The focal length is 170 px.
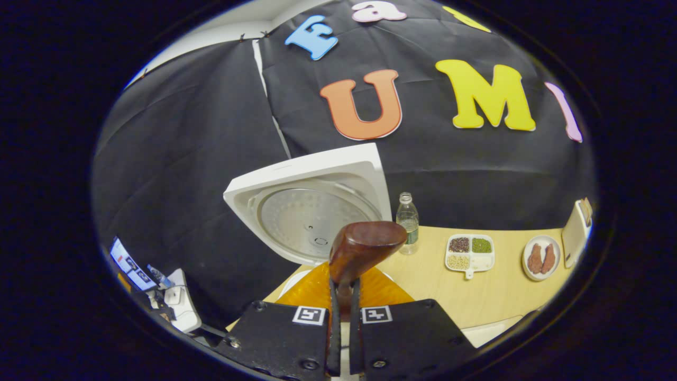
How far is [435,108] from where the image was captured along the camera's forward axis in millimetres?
441

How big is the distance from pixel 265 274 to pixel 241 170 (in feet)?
2.375

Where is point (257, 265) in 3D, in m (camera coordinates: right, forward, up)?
(-0.494, 0.867, -0.500)

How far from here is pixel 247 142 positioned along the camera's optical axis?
702mm

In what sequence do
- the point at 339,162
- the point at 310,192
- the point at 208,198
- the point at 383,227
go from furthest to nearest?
the point at 208,198, the point at 310,192, the point at 339,162, the point at 383,227

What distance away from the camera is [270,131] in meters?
0.663

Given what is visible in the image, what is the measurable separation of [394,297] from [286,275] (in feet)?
3.763

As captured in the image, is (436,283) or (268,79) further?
(268,79)

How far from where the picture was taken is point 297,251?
28.8 cm

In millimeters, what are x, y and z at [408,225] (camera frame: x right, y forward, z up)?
(180, 415, -94)

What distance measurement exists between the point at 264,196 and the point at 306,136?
55.1 cm

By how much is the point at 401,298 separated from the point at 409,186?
59.8cm

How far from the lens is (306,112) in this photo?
2.051ft

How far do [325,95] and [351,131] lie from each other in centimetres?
20.5

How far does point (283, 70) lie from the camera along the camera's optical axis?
0.511 metres

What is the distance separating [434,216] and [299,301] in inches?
26.76

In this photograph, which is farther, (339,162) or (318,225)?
(318,225)

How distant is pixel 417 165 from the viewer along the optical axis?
568mm

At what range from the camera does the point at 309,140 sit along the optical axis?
69.0cm

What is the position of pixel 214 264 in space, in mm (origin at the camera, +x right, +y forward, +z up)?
(-683, 666, -441)

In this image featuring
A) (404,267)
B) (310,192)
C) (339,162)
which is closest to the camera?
(339,162)

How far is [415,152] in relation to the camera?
0.551m
